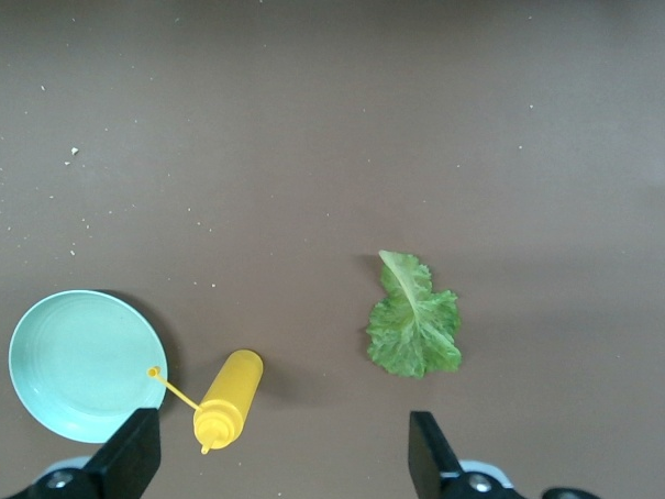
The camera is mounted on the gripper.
Reading the image from right to left, which do you come to first, the yellow squeeze bottle at [221, 412] or the leaf?
A: the yellow squeeze bottle
B: the leaf
B
If the leaf tows the yellow squeeze bottle at [221, 412] behind it, which way is the pair heading in the image, right or left?
A: right
B: left
A
Would a line sliding down from the top of the photo reach the leaf before the yellow squeeze bottle at [221, 412]?
A: yes
B: no
A
